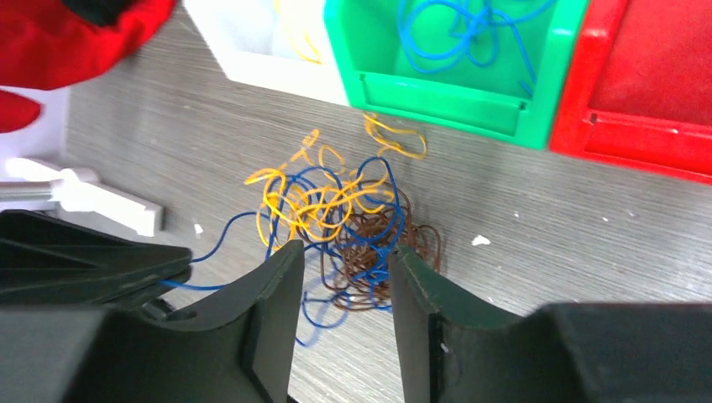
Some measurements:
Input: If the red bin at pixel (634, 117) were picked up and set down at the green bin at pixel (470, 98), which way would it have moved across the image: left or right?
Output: Left
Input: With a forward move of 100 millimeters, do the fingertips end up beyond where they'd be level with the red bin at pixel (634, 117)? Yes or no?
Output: Yes
